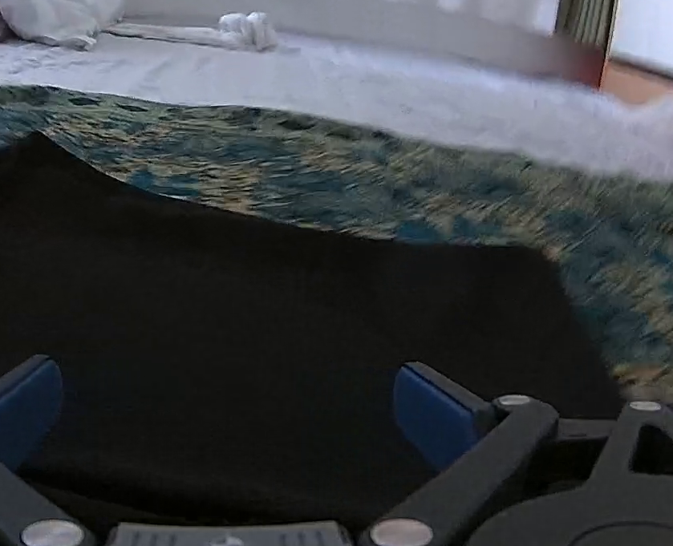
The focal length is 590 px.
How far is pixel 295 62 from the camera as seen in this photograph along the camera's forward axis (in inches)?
45.81

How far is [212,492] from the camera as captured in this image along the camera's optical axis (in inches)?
6.83

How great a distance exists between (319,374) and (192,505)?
0.088 m

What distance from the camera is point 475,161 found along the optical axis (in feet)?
2.132

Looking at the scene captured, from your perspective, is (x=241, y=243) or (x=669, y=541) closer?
(x=669, y=541)

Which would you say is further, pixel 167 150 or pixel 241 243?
pixel 167 150

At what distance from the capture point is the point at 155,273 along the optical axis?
0.942 feet

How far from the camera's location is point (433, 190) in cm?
51.9

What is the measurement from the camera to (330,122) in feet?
2.118

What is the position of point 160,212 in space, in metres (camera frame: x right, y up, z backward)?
(-0.100, 0.034, -0.334)

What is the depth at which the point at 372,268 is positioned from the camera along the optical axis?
0.336m

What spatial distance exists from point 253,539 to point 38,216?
0.294 m

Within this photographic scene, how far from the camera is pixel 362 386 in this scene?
24.0 cm

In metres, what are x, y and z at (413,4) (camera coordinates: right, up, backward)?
(0.257, 0.802, -1.692)

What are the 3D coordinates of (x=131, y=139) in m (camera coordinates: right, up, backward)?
(-0.179, 0.118, -0.501)

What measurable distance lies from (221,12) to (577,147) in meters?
1.205

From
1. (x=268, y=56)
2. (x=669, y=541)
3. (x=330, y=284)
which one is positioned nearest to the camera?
(x=669, y=541)

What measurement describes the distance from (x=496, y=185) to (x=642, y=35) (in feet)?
4.276

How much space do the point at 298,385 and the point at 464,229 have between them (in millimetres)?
247

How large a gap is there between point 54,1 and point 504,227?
961 millimetres

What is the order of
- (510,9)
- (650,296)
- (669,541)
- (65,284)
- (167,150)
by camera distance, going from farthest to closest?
1. (510,9)
2. (167,150)
3. (650,296)
4. (65,284)
5. (669,541)

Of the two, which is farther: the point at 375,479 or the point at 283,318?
the point at 283,318

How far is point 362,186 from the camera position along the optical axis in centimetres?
49.0
